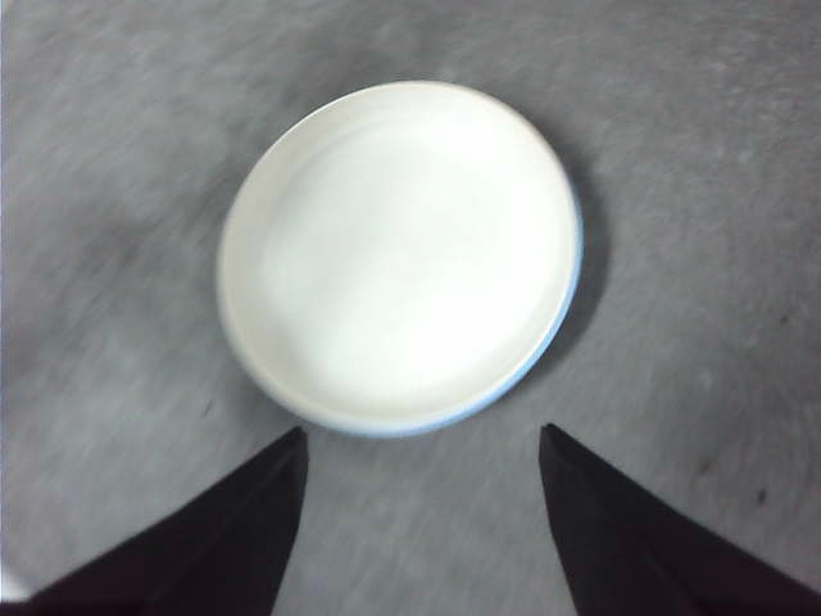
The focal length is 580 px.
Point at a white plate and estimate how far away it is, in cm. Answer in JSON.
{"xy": [400, 250], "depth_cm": 34.3}
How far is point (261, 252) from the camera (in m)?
0.36
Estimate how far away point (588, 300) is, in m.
0.30
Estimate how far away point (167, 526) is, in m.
0.08
